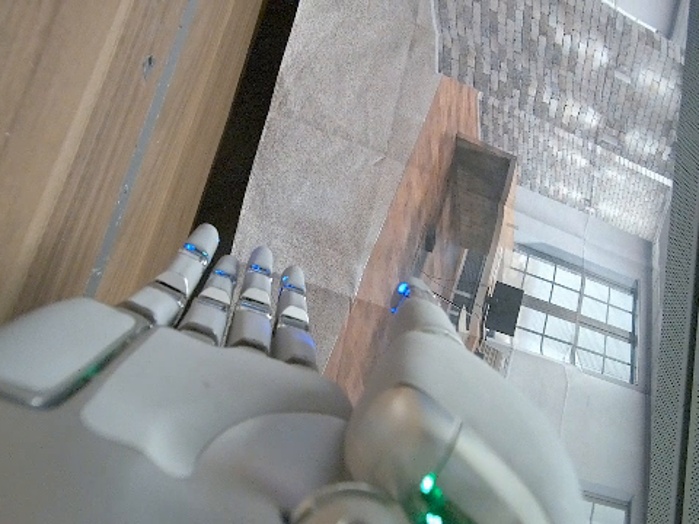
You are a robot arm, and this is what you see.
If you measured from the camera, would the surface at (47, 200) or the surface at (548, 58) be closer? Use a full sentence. In this photo, of the surface at (47, 200) and the surface at (548, 58), the one closer to the camera is the surface at (47, 200).
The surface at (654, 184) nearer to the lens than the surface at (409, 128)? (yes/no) no
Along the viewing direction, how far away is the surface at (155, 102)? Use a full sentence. By my estimate, the surface at (155, 102) is 24.5 cm from the camera.
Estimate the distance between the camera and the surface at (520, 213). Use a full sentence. The range from the camera to the surface at (520, 213) is 61.1 cm.
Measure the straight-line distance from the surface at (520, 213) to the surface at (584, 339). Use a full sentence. The estimated distance from the surface at (584, 339) to the surface at (520, 213) is 23.7 cm.
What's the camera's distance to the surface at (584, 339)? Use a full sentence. The surface at (584, 339) appears at a camera distance of 62.5 cm.
